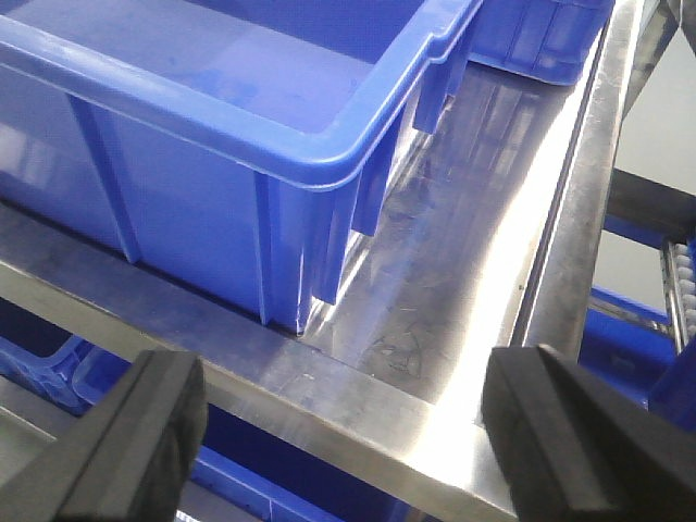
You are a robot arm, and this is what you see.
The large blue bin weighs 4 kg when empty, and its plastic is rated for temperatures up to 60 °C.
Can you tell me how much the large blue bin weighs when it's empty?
It weighs 4 kg when empty.
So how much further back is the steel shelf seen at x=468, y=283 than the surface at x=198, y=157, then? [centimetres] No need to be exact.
14
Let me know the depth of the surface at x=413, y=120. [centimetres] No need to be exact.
47
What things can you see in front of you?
I can see a large blue bin, a shiny metal surface, other blue containers and two dark gripper fingers.
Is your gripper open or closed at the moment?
My gripper is open, with its two fingers well apart.
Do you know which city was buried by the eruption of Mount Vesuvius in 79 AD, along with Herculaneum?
Pompeii was buried along with Herculaneum.
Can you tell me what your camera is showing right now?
My camera shows a blue plastic bin resting on a shiny metal surface, with more blue containers around it and two dark, blurry gripper fingers at the bottom of the view.
